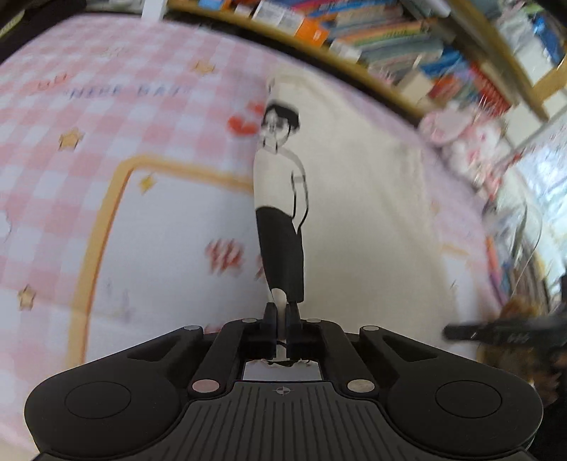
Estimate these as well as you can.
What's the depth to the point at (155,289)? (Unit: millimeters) About 159 mm.
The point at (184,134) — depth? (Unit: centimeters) It's about 22.3 cm away.
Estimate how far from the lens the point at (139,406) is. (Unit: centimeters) The depth is 4.7 cm.
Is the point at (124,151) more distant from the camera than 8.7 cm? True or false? true
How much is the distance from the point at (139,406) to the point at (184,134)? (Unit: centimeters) approx 23.4 cm
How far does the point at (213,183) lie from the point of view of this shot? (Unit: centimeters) Roughly 21.6 cm from the viewpoint.
